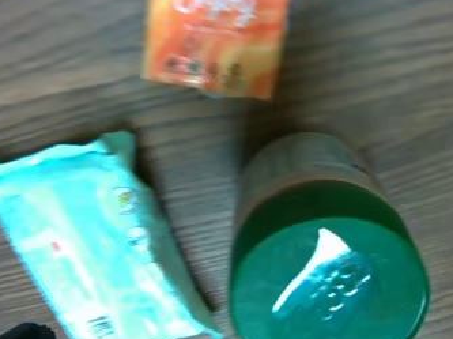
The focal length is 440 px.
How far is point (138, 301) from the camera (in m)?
0.22
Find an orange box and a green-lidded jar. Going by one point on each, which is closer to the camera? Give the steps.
Orange box: pixel (221, 11), depth ≈ 16.1 cm
Green-lidded jar: pixel (331, 274), depth ≈ 13.6 cm
Comparison: 13.6 < 16.1
Closer to the camera: green-lidded jar
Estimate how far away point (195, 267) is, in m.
0.24
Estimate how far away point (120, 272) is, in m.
0.21
